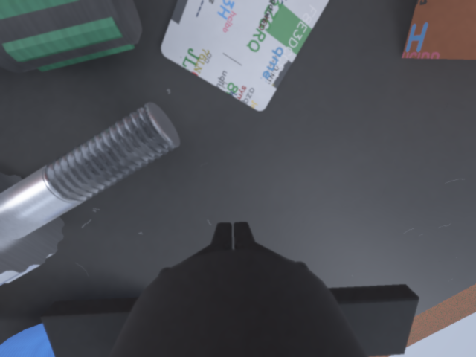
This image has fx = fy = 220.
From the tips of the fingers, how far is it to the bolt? 73mm away.
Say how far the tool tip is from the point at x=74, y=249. Looks like 103mm.
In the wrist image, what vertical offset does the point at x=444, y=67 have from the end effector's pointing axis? Go 86mm up.
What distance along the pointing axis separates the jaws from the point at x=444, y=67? Still 24mm.
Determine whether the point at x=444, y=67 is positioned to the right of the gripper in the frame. yes
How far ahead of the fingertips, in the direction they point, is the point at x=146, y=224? Close to 22mm.
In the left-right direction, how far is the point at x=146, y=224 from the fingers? About 53mm left.
